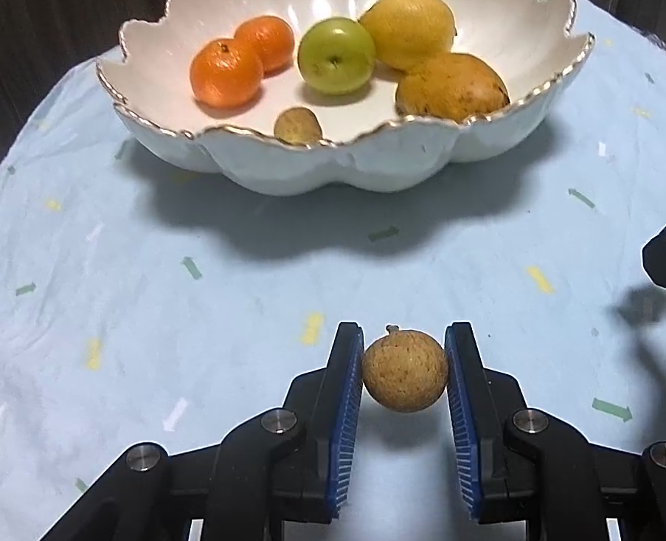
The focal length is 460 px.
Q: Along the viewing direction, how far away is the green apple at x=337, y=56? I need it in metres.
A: Roughly 0.239 m.
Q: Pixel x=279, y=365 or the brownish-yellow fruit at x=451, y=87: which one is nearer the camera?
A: Pixel x=279, y=365.
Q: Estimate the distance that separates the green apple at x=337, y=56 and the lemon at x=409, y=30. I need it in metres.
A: Roughly 0.048 m.
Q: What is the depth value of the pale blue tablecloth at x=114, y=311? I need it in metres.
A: Roughly 0.191 m.
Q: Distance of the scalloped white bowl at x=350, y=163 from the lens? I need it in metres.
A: Roughly 0.164 m.
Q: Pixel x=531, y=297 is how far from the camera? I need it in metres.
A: Roughly 0.171 m.
